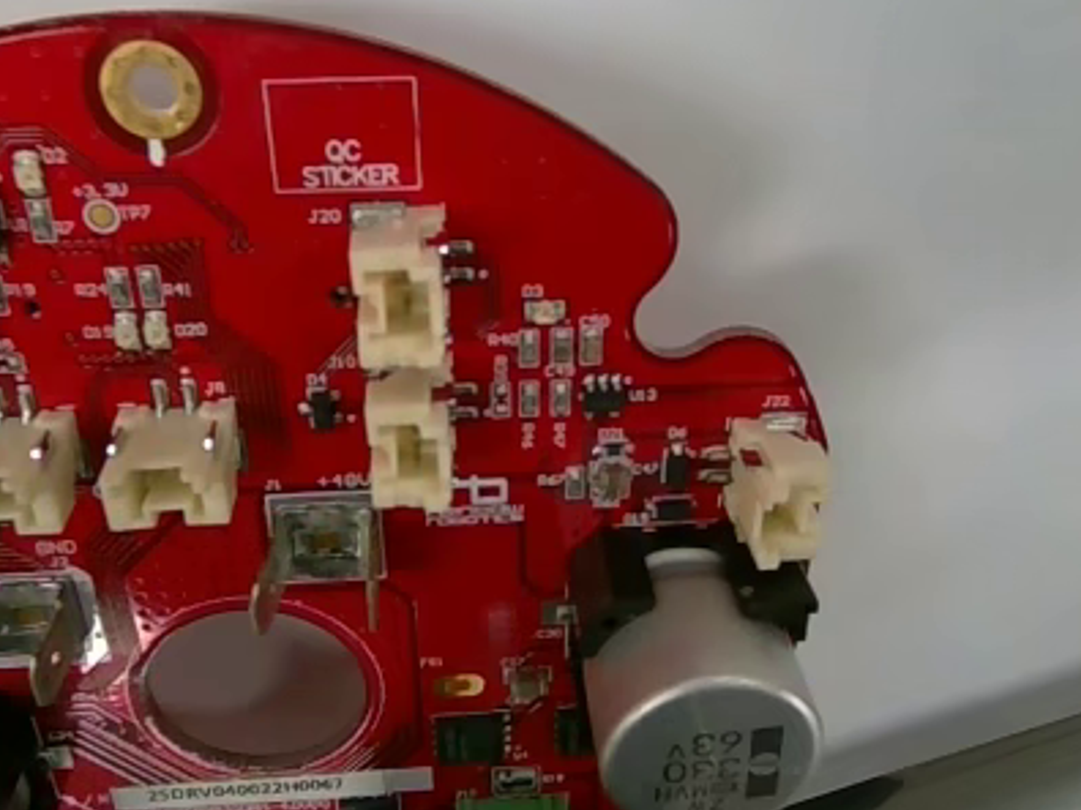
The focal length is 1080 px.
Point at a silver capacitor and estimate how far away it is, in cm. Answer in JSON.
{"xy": [692, 710], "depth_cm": 7.9}
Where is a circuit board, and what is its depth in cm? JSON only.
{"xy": [206, 317], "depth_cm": 7.5}
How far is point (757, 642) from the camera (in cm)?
8.2
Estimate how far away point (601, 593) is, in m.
0.085
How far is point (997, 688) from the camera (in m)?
0.120
